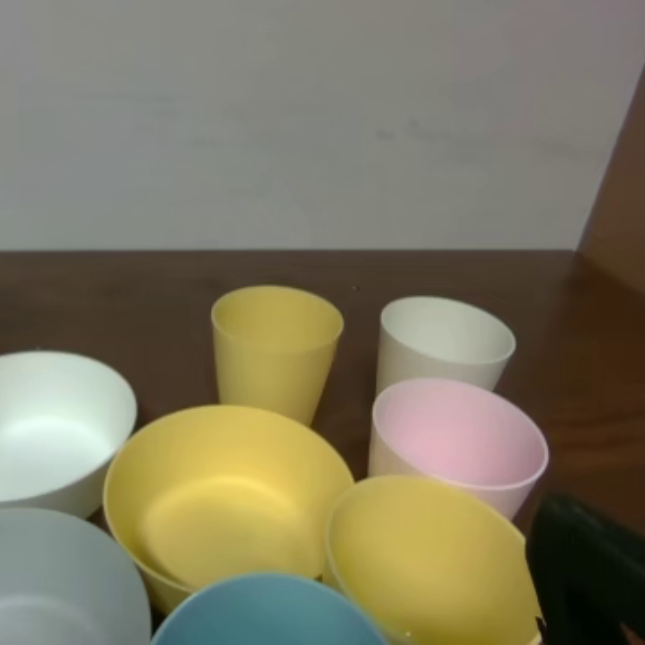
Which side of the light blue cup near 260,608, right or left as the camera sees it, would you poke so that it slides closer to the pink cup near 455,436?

left

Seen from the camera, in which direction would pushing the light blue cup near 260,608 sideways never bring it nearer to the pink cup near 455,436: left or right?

left

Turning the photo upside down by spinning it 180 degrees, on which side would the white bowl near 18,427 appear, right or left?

right

